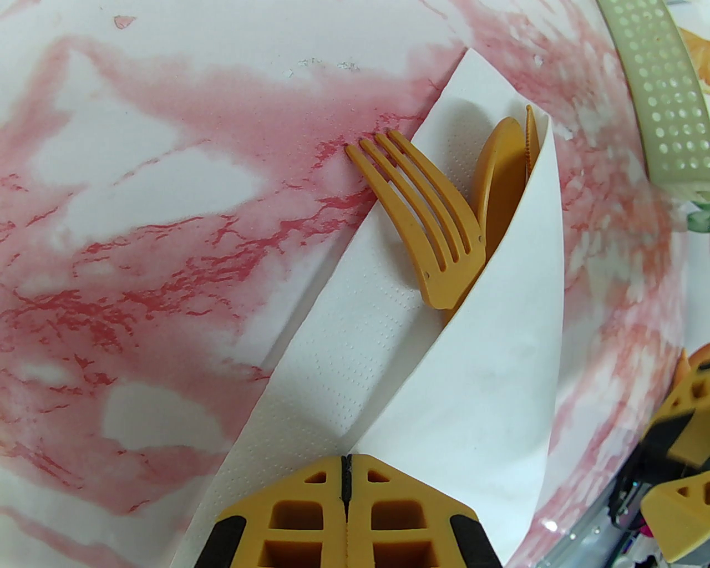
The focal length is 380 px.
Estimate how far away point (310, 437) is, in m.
0.090
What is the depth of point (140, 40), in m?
0.061
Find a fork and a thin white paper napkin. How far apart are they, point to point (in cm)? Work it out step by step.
Fork: at (442, 237), depth ≈ 8.8 cm
Thin white paper napkin: at (455, 405), depth ≈ 10.3 cm
Difference across the image ≈ 4.7 cm
Depth difference = 10.3 - 8.8 = 1.5 cm
Distance = √(difference across the image² + depth difference²) = √(4.7² + 1.5²) = 4.9 cm
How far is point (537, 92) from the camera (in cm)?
13.4
